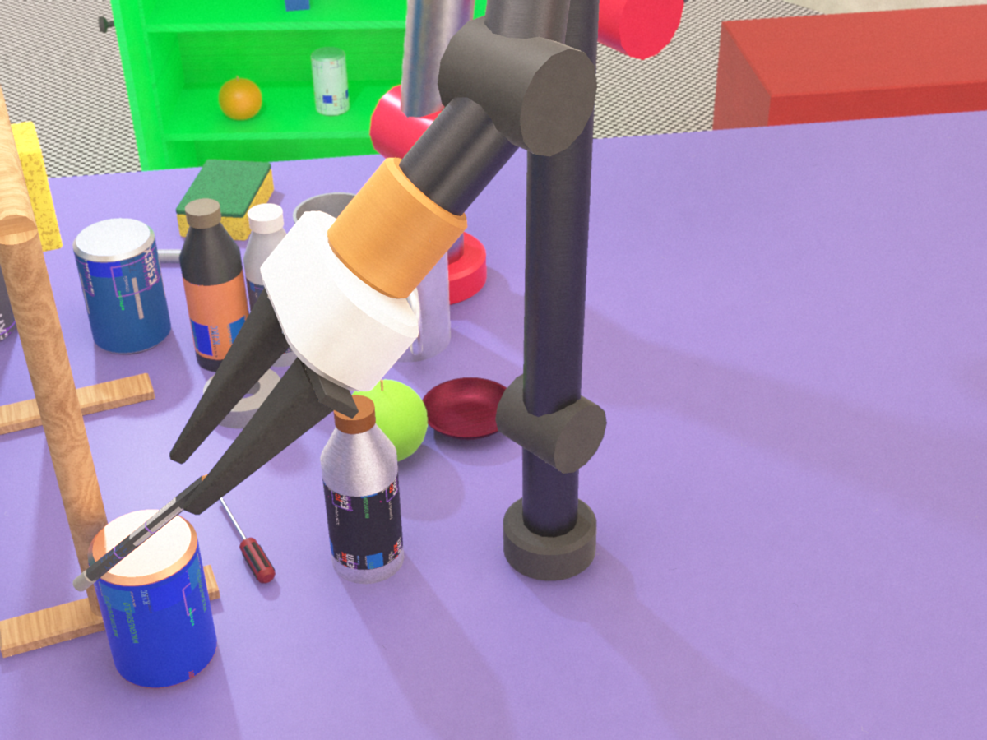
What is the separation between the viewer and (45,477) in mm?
1185

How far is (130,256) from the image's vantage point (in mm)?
1267

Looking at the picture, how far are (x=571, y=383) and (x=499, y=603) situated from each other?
18.9 centimetres

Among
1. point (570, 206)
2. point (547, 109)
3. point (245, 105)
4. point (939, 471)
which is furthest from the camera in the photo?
point (245, 105)

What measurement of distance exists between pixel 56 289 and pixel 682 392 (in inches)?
25.18

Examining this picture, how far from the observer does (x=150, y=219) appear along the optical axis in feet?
5.028

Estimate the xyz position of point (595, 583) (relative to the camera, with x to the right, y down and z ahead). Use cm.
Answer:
(7.8, 16.3, 107.4)

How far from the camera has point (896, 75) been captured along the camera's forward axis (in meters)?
2.801

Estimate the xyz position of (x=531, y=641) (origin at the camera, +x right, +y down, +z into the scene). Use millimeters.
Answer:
(28, 199, 1027)

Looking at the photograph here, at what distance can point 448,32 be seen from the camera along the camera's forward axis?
4.094 ft

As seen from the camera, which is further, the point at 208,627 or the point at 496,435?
the point at 496,435

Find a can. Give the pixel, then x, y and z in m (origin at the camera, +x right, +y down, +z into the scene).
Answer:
[122, 285], at (-0.337, -0.077, 1.278)

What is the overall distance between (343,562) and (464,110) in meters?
0.471

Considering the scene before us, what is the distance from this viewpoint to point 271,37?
2.873m

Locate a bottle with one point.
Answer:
(212, 284)

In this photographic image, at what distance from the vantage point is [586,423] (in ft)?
3.295

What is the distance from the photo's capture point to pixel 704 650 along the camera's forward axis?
1.018 meters

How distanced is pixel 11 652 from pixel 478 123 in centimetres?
57.1

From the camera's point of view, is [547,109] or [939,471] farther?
[939,471]
